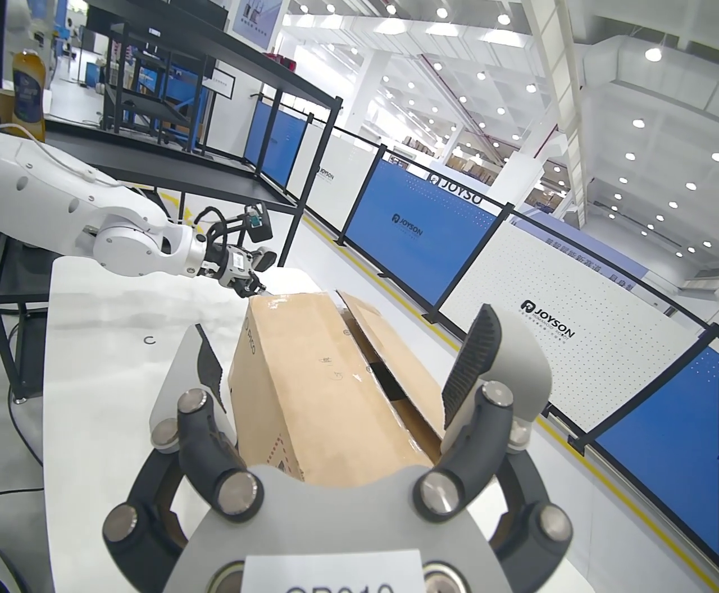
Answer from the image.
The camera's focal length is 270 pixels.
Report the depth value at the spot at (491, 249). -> 2.20 metres
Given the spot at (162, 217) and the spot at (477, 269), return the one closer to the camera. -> the spot at (162, 217)
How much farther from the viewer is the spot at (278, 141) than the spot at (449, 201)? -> 1.46 metres
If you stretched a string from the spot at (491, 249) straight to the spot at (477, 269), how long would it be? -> 0.20 metres
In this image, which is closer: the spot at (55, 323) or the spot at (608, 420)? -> the spot at (55, 323)
